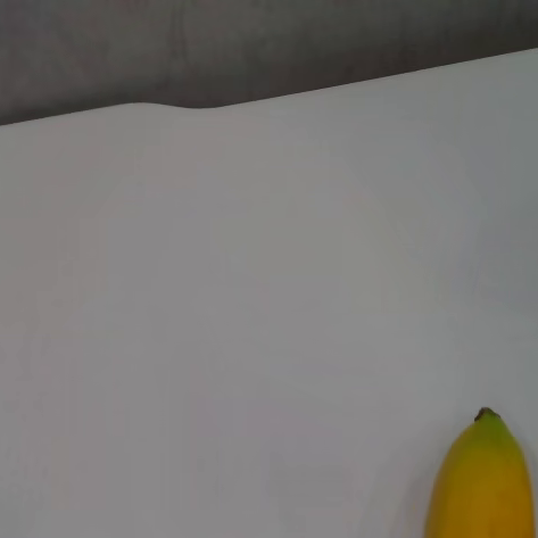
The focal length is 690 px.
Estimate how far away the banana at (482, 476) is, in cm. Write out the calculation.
True span: about 3.2 cm
Edge pixels: (438, 476), (528, 476)
Span in the image = 528 - 438 = 90 px
Depth = focal length * true span / span in the image = 690 * 3.2 / 90 = 24.5 cm
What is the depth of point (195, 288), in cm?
35.4
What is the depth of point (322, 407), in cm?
29.8
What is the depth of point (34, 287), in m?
0.36
